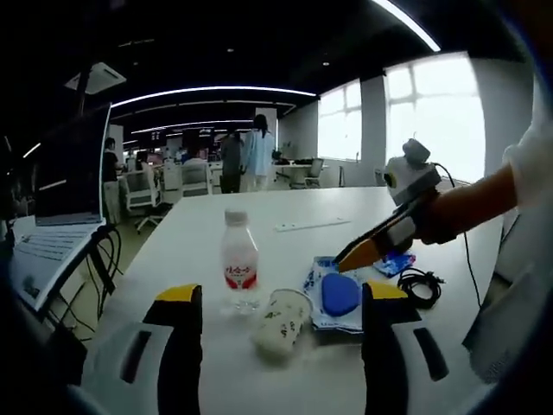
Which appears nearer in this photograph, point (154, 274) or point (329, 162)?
point (154, 274)

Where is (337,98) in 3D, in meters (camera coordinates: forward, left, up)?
(3.889, -1.395, 2.721)

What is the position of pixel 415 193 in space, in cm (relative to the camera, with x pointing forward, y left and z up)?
(18.2, -16.5, 1.5)

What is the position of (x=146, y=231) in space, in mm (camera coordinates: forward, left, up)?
(2132, 2013, -379)

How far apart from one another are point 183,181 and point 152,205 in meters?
0.58

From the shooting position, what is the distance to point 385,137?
2.69 meters

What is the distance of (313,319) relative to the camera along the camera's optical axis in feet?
0.76

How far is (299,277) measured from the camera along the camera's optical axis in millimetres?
363

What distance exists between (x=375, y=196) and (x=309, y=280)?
95.6cm

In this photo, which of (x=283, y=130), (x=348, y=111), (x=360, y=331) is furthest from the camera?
(x=283, y=130)

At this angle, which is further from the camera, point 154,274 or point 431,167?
point 154,274

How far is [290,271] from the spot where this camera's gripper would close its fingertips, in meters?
0.27

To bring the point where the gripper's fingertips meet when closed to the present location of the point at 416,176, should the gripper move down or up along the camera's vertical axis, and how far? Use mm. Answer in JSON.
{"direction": "up", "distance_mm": 86}

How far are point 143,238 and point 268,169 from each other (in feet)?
6.89

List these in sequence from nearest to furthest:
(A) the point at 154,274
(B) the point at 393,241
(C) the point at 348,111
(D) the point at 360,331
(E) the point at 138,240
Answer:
(B) the point at 393,241
(D) the point at 360,331
(A) the point at 154,274
(E) the point at 138,240
(C) the point at 348,111

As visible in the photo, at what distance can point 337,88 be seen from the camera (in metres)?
3.80

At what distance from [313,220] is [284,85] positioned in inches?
180.57

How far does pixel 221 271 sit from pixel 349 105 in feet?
14.25

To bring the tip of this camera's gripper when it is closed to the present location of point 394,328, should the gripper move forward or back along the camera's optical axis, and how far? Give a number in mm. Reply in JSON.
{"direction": "back", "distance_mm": 75}

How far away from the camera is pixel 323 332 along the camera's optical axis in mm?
223

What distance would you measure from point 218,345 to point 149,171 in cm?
260.7

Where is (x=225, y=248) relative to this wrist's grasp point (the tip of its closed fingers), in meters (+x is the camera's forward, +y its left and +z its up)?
(0.098, 0.070, -0.005)

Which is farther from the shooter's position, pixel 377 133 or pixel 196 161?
pixel 377 133

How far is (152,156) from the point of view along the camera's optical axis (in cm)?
267.3

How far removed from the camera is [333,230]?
0.60 meters

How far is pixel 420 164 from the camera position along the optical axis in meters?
0.18

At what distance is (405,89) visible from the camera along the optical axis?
6.579 feet
